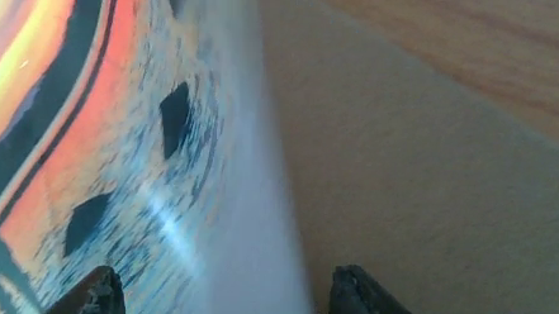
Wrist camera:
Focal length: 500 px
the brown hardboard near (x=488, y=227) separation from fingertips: 2.0 inches.
